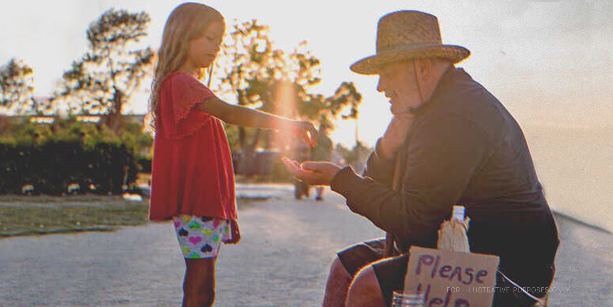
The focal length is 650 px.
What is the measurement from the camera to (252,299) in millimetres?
4176

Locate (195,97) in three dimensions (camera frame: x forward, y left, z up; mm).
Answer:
(2738, 473, 238)

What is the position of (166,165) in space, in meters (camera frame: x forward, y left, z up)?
(2.77, 0.60, -0.05)

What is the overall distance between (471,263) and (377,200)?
0.37 m

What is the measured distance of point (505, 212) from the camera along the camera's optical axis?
201 cm

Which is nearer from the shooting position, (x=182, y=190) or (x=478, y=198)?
(x=478, y=198)

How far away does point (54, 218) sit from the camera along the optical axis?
9.69 meters

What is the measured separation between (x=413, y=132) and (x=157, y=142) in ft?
4.13

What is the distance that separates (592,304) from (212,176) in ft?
9.25

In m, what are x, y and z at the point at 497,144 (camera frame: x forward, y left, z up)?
(1.98, -0.59, 0.03)

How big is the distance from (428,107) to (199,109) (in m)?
1.06

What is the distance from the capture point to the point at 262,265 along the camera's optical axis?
5.66m

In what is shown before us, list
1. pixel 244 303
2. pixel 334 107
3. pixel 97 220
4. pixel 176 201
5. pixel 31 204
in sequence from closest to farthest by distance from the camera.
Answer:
pixel 176 201 < pixel 244 303 < pixel 97 220 < pixel 31 204 < pixel 334 107

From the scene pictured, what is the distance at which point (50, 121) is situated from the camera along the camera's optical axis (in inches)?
1389

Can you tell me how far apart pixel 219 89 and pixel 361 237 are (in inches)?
1300

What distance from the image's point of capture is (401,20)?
233 cm

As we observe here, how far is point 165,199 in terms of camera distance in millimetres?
2746

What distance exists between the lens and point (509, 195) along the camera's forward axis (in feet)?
6.62

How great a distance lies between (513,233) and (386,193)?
0.41 m

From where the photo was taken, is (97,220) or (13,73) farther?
(13,73)

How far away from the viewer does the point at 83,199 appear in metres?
13.8

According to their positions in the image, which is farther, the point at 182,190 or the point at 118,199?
the point at 118,199

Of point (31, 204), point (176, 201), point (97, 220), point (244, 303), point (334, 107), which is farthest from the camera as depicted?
point (334, 107)
